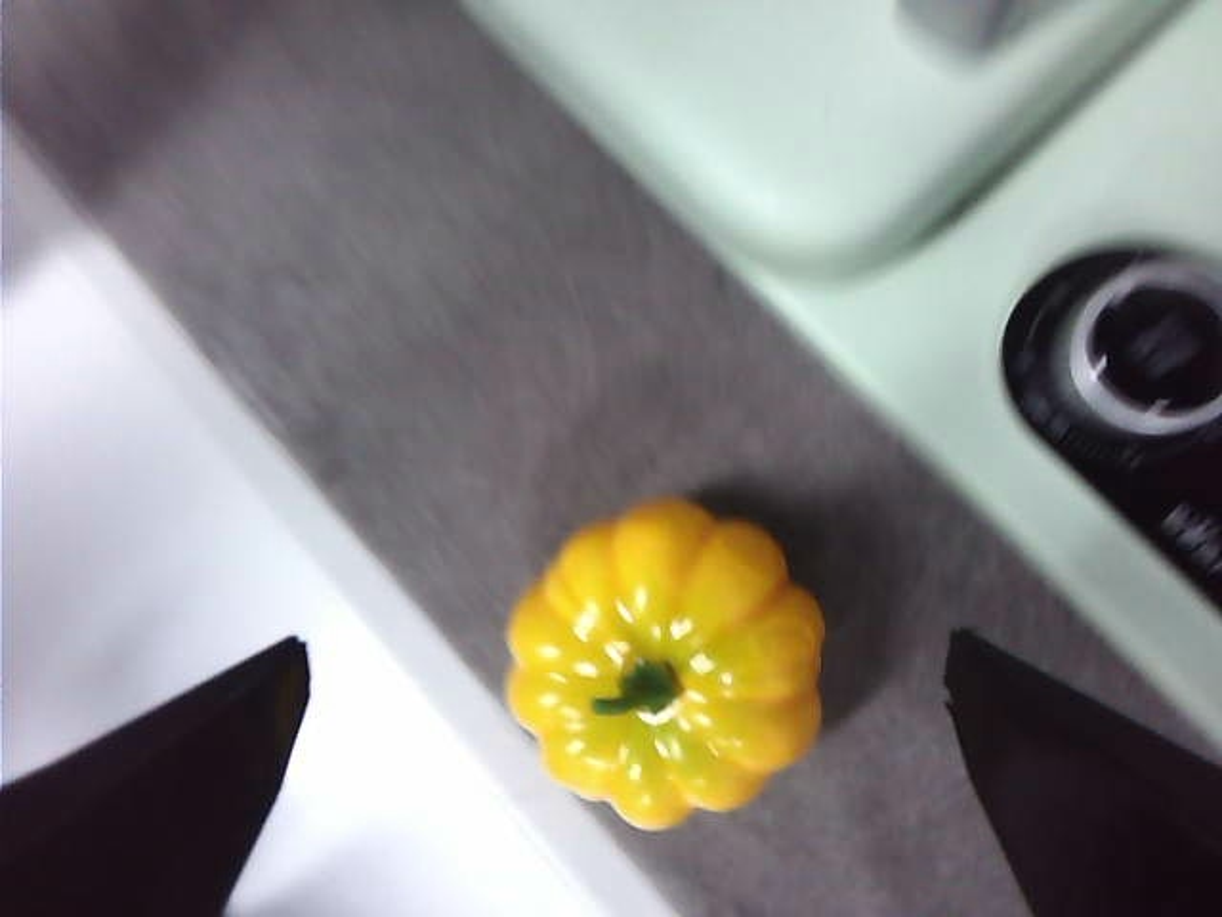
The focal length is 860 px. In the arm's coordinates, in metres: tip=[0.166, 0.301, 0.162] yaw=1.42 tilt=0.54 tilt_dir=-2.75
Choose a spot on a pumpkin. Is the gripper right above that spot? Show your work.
Pumpkin: at (667, 660)
Going straight down, the gripper lands at: (738, 607)
Error right in the image ≈ -0.017 m
Error up in the image ≈ -0.014 m
Image right, in the arm's axes = (cos(yaw), sin(yaw)) = (cos(1.42), sin(1.42)) = (0.150, 0.989)
Image up, in the arm's axes = (-sin(yaw), cos(yaw)) = (-0.989, 0.150)
Move = error right × image right + error up × image up = -0.017 × (0.150, 0.989) + (-0.014) × (-0.989, 0.150) = (0.011, -0.019) m
Target = tip + move = (0.166, 0.301) + (0.011, -0.019) = (0.177, 0.282) m
Length of the move = √(0.011² + (-0.019)²) = 0.022 m
Lined up (within 0.02 m)? 0.022 ≥ 0.02, so no
